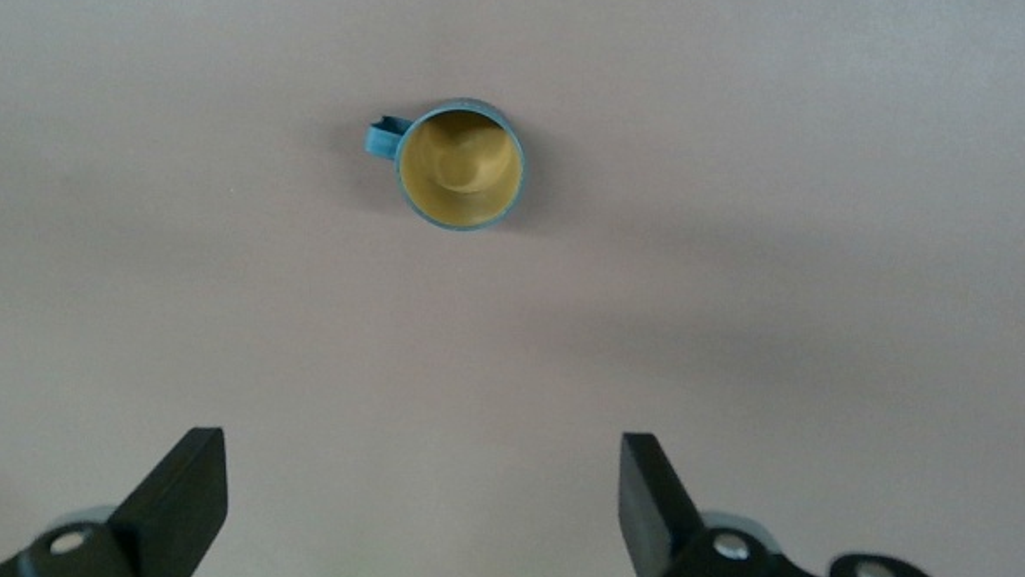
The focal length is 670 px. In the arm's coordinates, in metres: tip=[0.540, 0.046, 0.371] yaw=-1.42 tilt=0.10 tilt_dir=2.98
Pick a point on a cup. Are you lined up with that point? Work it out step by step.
Cup: pixel (459, 160)
Where the gripper would land: (469, 178)
Offset right in the image ≈ -0.007 m
Offset up in the image ≈ 0.013 m
Image right, in the arm's axes = (cos(yaw), sin(yaw)) = (cos(-1.42), sin(-1.42)) = (0.150, -0.989)
Image up, in the arm's axes = (-sin(yaw), cos(yaw)) = (0.989, 0.150)
Move = offset right × image right + offset up × image up = -0.007 × (0.150, -0.989) + 0.013 × (0.989, 0.150) = (0.012, 0.009) m
Target = tip + move = (0.540, 0.046) + (0.012, 0.009) = (0.552, 0.055) m
Length of the move = √(0.012² + 0.009²) = 0.015 m
Lined up (within 0.02 m)? 0.015 < 0.02, so yes
